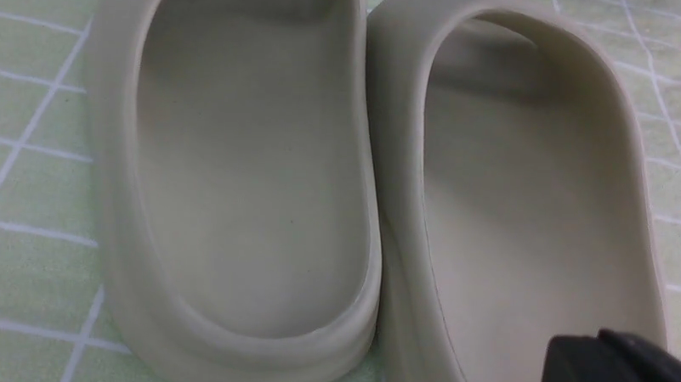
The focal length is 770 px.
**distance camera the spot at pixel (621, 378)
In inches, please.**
4.1 in

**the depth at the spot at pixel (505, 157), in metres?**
0.315 m

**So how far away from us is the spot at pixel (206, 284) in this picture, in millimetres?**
232 mm

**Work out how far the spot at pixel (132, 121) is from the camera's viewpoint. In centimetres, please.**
24.6 cm

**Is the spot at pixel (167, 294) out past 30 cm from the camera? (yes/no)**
no

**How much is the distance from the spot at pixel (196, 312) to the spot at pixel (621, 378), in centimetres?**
13.1 cm

